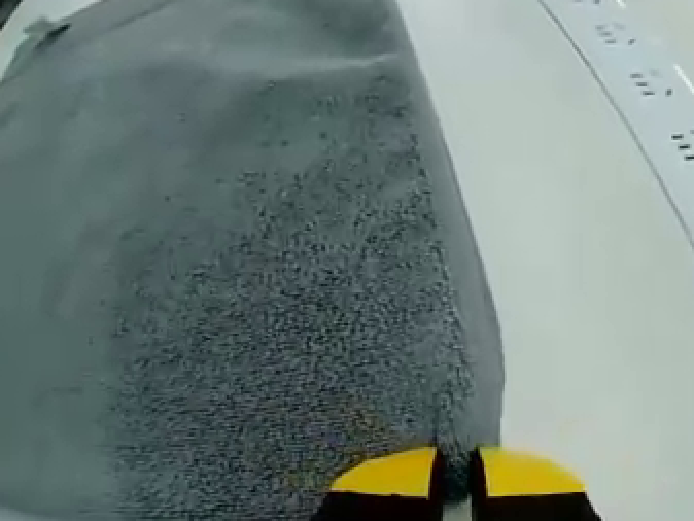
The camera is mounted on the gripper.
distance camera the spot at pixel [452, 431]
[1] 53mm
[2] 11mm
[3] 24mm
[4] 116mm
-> 4
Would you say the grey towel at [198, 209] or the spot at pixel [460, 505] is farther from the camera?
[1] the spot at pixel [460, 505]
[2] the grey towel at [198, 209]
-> 2
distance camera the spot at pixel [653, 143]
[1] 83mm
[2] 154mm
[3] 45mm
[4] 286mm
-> 2
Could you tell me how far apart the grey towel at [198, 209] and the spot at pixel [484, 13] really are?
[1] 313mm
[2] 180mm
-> 2
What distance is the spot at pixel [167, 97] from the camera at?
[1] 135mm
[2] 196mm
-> 2
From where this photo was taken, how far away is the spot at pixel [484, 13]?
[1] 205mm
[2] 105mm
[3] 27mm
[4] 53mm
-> 1
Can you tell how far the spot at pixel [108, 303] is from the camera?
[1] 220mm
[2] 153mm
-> 2
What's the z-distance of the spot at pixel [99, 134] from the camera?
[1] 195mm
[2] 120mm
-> 1
